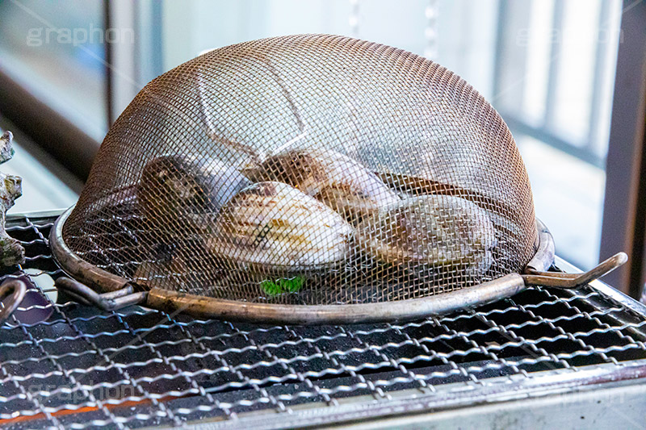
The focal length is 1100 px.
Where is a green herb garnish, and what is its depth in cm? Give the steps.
Position in the image: (283, 285)
Opposite edges: (262, 287), (304, 282)
Size in pixels = √((304 − 262)² + (287 − 282)²) = 42 px
True size ≈ 2.3 cm
Depth = focal length × true size ÷ size in pixels = 1100 × 2.3 ÷ 42 = 60.2 cm
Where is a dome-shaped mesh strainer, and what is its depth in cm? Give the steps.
Position in the image: (303, 185)
Opposite edges: (81, 197), (525, 173)
Size in pixels = √((525 − 81)² + (197 − 173)²) = 445 px
True size ≈ 24.7 cm
Depth = focal length × true size ÷ size in pixels = 1100 × 24.7 ÷ 445 = 61.1 cm
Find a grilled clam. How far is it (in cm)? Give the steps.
Position in the image: (329, 180)
Opposite edges: (264, 160), (398, 201)
Size in pixels = √((398 − 264)² + (201 − 160)²) = 140 px
True size ≈ 7.6 cm
Depth = focal length × true size ÷ size in pixels = 1100 × 7.6 ÷ 140 = 59.7 cm
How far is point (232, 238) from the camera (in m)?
0.593
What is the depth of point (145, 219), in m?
0.618
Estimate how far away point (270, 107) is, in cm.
61.3
